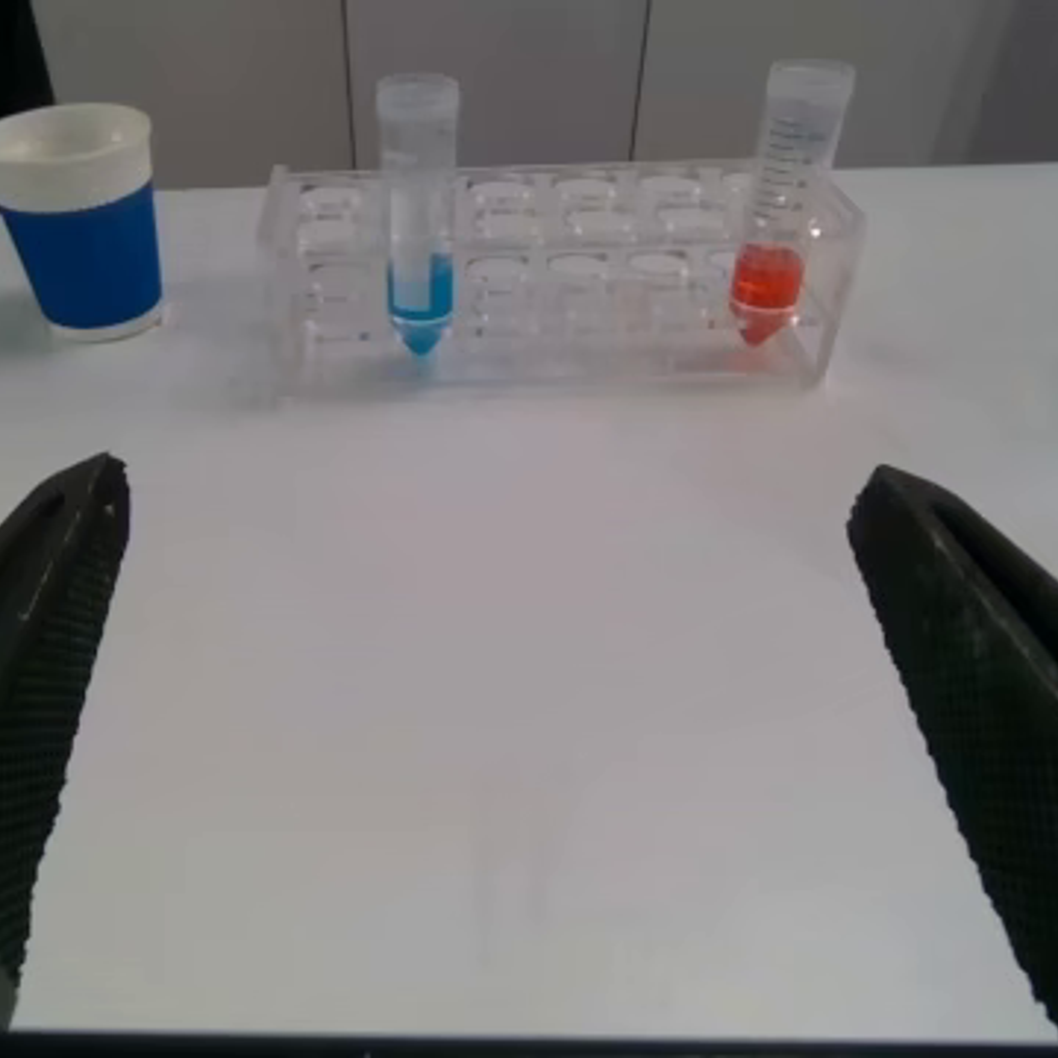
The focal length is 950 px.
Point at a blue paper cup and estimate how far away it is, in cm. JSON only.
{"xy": [74, 263], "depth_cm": 42.8}
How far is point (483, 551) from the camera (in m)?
0.338
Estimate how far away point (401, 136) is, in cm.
36.0
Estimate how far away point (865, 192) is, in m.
0.559
